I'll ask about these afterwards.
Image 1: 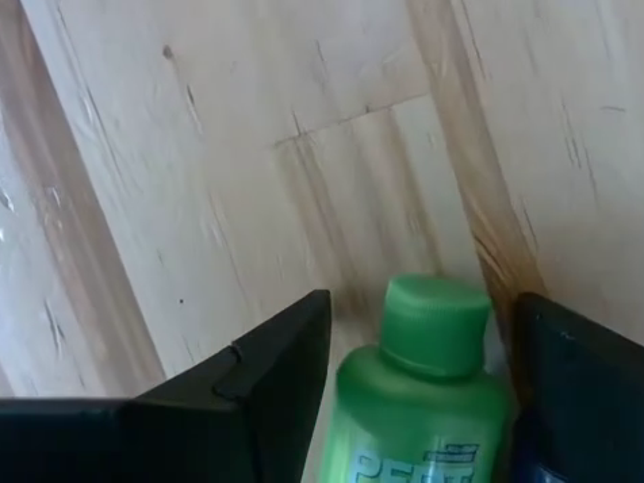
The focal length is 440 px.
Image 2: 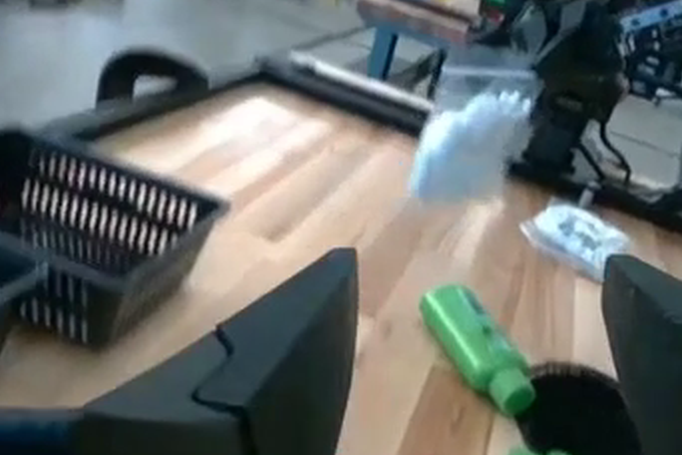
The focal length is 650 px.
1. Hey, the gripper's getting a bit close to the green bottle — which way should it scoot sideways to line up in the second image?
Right
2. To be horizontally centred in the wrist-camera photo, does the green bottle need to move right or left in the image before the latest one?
Left
